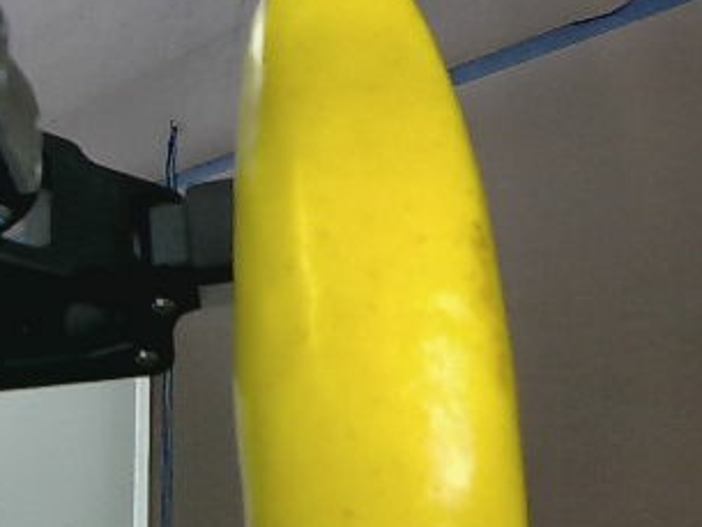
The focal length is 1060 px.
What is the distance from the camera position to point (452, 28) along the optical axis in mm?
505

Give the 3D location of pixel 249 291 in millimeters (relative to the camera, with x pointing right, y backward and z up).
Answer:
(-13, -137, -4)

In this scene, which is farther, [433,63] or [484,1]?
[484,1]

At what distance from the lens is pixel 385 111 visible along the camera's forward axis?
14.2 cm

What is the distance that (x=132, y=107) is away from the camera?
0.692m

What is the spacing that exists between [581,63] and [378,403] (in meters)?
0.355

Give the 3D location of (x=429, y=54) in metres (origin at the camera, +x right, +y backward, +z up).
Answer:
(0.011, -0.153, 0.030)

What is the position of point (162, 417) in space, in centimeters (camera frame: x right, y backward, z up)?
(-10.9, -62.1, -8.9)

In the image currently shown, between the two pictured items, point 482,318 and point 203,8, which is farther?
point 203,8

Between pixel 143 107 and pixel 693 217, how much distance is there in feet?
1.277

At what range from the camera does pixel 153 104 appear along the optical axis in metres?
0.675

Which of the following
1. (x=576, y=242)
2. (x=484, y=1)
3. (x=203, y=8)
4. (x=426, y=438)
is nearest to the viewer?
(x=426, y=438)

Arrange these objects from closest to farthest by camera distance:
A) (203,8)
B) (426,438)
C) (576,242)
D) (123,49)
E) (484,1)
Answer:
1. (426,438)
2. (576,242)
3. (484,1)
4. (203,8)
5. (123,49)

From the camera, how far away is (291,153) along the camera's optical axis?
0.139 meters

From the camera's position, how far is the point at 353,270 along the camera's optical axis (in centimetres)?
13.0

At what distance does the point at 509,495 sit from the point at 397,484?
0.049ft

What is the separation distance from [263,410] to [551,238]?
0.335m

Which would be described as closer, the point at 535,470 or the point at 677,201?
the point at 677,201

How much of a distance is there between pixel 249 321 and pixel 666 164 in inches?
12.47

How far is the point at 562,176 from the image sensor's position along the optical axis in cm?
45.1

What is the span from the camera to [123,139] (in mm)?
694

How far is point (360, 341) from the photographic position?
126 mm

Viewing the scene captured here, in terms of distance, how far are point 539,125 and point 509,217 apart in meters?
0.042
